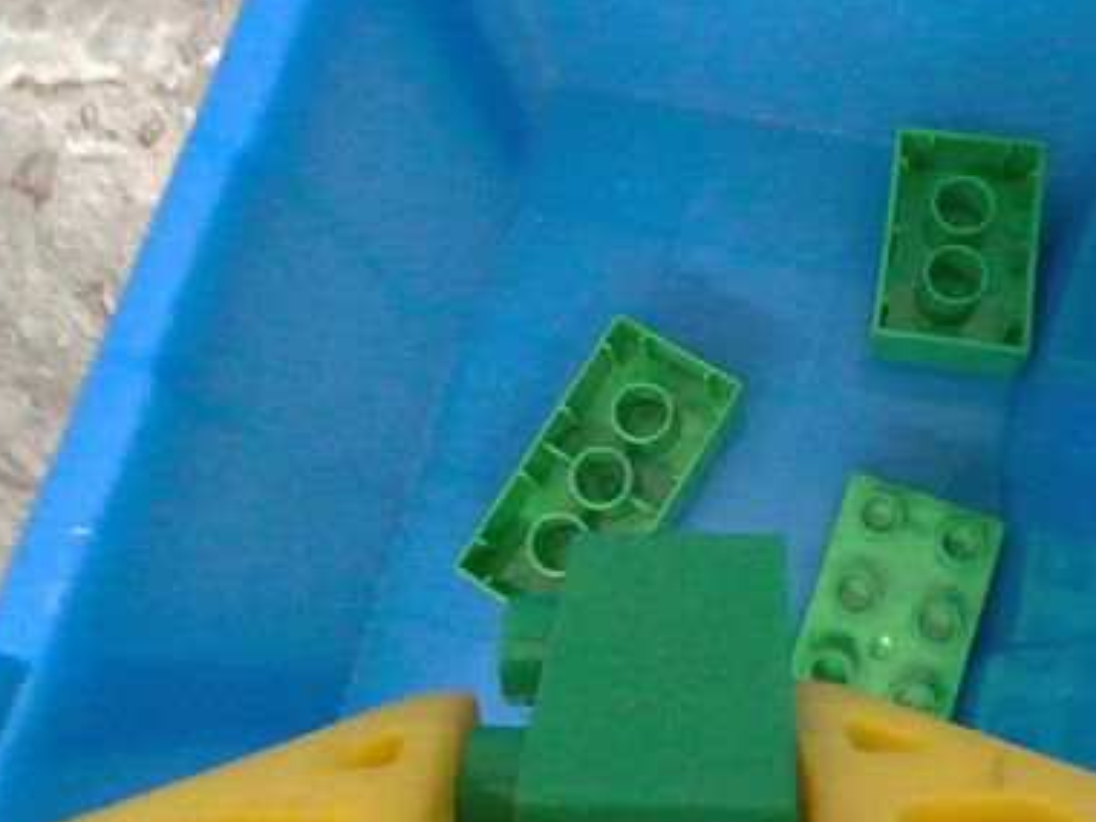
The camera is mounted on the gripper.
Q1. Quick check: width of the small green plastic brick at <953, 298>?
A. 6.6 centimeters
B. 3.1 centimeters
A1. B

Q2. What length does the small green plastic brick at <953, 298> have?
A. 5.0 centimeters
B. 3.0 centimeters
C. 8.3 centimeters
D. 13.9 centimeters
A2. A

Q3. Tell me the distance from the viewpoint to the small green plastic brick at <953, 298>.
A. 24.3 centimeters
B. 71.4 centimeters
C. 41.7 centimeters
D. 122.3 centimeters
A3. A

